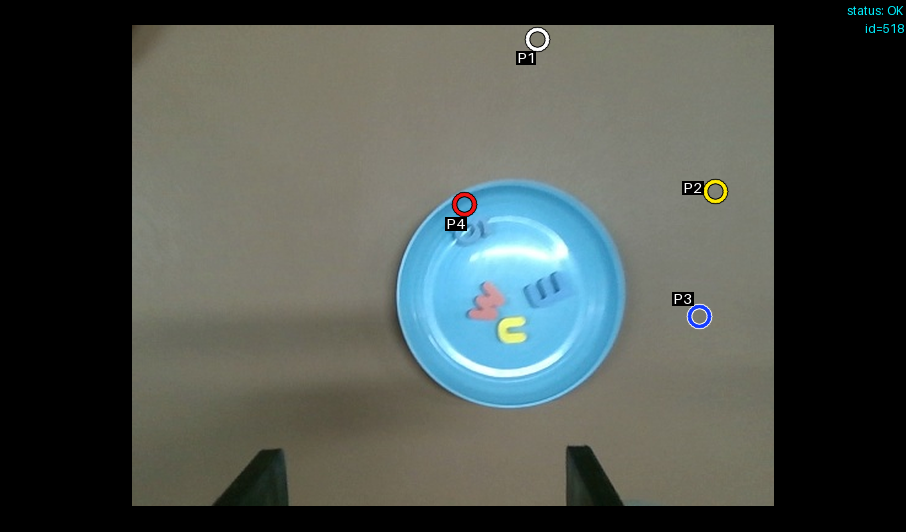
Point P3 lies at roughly 438 mm from the camera.
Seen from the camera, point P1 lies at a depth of 432 mm.
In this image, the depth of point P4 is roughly 418 mm.
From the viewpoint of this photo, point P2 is 438 mm away.
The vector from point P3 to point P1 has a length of 296 mm.
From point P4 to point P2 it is 236 mm.
